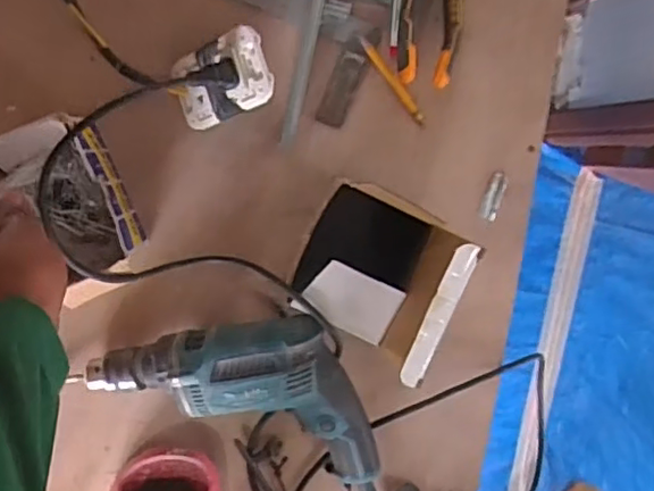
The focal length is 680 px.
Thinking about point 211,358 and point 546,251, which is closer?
point 211,358

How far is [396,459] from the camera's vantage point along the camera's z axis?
70.2 centimetres

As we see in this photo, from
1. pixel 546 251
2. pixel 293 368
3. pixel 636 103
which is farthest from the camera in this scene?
pixel 546 251

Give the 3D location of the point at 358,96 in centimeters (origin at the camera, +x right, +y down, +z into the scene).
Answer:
(2.9, -14.0, 64.0)

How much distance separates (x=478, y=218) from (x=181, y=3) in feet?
1.117

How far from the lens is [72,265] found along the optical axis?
54.7 centimetres

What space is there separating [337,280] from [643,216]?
39.51 inches

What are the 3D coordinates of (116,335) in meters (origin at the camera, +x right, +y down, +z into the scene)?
(-0.206, 0.088, 0.660)

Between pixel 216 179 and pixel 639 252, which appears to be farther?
pixel 639 252

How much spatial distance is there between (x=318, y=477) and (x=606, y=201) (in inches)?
35.42

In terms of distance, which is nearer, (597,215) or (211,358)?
(211,358)

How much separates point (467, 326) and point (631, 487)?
98.8 cm

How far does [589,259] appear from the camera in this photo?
136.6cm

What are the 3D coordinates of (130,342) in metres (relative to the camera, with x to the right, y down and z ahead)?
(-0.194, 0.096, 0.664)

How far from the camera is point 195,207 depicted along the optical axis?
2.094 ft

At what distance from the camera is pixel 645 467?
4.708 ft

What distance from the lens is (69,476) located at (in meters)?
0.667

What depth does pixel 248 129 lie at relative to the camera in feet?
2.049

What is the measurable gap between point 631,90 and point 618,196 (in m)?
0.336

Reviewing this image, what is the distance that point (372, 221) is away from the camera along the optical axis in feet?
1.929

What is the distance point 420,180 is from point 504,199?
3.27 inches

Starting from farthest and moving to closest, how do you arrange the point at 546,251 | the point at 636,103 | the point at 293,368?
the point at 546,251 → the point at 636,103 → the point at 293,368

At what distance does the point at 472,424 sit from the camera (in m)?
0.703
